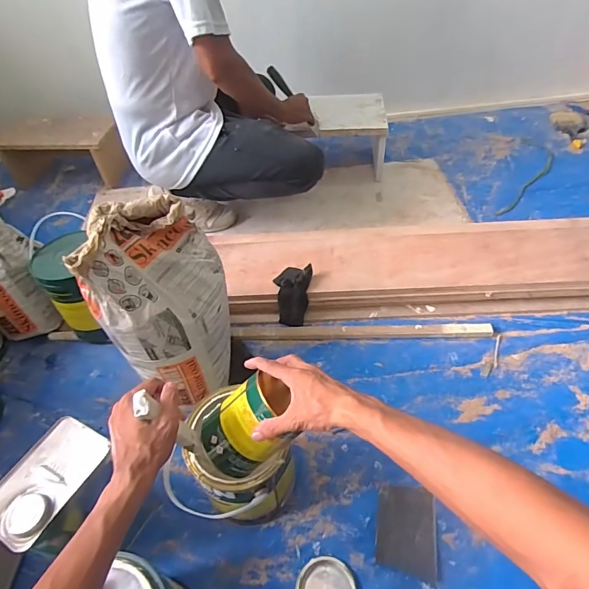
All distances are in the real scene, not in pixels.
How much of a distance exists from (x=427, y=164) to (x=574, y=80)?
93.2cm

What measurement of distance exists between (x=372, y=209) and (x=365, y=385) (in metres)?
0.61

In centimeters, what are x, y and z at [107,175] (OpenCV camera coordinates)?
(-64.3, -41.0, 138.8)

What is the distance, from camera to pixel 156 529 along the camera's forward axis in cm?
72.2

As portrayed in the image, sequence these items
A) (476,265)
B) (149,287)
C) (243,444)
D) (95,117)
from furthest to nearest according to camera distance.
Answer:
1. (95,117)
2. (476,265)
3. (149,287)
4. (243,444)

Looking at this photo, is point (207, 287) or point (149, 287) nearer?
point (149, 287)

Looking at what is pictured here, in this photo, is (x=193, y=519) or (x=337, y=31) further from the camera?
(x=337, y=31)

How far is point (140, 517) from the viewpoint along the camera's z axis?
699 mm

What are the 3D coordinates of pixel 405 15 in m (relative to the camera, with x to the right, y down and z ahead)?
(0.457, -1.142, 1.655)

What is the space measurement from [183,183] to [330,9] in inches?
42.54

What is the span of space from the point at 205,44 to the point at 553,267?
94.5 cm

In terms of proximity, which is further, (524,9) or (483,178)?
(524,9)

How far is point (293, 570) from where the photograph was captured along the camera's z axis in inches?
25.65

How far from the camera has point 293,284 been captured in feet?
3.13

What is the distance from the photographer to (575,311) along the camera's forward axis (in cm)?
96.2

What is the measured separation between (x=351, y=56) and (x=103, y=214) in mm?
1479

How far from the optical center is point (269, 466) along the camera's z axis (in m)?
0.57

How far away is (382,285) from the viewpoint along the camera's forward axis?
967 mm

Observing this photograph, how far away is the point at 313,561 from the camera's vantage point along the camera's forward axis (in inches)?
25.90

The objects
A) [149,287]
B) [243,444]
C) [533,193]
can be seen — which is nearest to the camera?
[243,444]

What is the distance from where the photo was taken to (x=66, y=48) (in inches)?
53.60

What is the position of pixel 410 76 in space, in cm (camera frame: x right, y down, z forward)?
(51.8, -97.2, 179.8)

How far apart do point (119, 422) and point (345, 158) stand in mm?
1315
